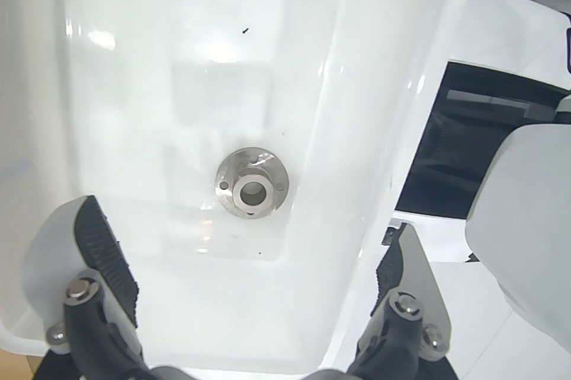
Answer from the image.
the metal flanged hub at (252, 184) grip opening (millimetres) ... 55
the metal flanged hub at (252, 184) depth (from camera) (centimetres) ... 20.3
